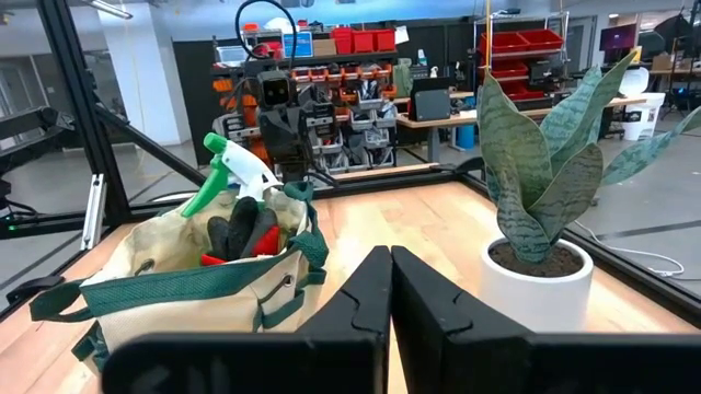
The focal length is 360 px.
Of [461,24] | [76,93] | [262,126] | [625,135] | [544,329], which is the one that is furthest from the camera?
[461,24]

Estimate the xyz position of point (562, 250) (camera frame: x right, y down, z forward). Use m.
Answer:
(0.203, 0.049, 0.338)

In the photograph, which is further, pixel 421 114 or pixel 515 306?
pixel 421 114

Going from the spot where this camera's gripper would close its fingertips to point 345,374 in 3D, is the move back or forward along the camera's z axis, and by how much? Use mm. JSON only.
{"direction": "back", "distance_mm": 74}

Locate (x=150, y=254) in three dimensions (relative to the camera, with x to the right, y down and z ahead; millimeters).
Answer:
(-165, 46, 288)

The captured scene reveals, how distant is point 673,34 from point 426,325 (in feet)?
22.180

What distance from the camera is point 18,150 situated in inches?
27.93

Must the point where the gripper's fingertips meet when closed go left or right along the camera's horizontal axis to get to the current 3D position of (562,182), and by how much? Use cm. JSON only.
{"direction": "right", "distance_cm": 14.3}

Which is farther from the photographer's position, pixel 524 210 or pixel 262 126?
pixel 262 126

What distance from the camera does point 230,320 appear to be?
0.688 ft

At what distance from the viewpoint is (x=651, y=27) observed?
4.727 meters

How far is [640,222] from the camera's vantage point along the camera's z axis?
2.304m

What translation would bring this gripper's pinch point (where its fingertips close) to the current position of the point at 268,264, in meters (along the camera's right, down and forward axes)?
(-0.063, 0.023, 0.115)

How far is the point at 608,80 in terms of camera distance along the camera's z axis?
9.49 inches

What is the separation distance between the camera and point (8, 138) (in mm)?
714

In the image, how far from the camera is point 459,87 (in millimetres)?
4510

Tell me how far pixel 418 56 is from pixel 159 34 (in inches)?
133.66

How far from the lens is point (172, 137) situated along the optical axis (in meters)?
4.942

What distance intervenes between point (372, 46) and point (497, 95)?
212.1cm

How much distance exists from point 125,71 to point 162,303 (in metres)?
5.654

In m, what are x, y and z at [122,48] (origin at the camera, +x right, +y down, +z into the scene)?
(-3.041, -1.988, 4.622)

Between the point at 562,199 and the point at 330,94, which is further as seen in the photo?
the point at 330,94

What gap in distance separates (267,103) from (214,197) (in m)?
0.307

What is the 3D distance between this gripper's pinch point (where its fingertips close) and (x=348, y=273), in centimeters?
36.5

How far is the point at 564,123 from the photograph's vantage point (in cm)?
32.4

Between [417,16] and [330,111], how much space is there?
177.25 inches

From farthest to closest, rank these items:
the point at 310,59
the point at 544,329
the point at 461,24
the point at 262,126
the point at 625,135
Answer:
the point at 461,24
the point at 625,135
the point at 310,59
the point at 262,126
the point at 544,329
